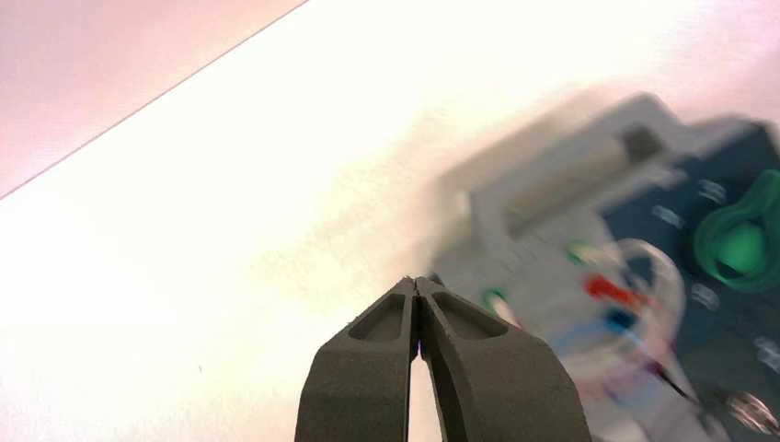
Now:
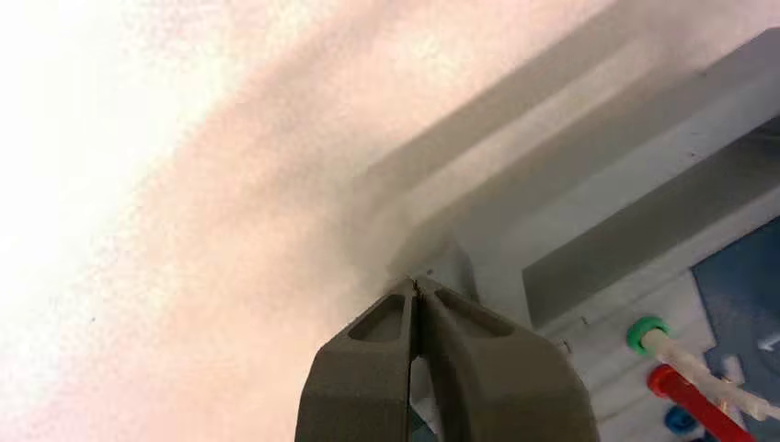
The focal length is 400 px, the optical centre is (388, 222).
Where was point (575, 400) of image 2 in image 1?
on the gripper
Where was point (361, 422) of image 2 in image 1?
on the gripper
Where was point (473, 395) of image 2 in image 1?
on the gripper
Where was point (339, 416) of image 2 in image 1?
on the gripper
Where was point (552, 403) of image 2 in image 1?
on the gripper
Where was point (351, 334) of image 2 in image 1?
on the gripper
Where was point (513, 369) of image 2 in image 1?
on the gripper
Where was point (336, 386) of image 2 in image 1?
on the gripper
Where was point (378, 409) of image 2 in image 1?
on the gripper
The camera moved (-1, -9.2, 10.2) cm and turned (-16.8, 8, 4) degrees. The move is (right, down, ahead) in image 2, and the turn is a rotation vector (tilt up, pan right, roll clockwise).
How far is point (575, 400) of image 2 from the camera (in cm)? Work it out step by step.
Match in image 1: it moves with the camera, so can't triangulate
Estimated depth ≈ 7.0 cm
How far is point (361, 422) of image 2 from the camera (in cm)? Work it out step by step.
Match in image 1: it moves with the camera, so can't triangulate
Estimated depth ≈ 6.9 cm
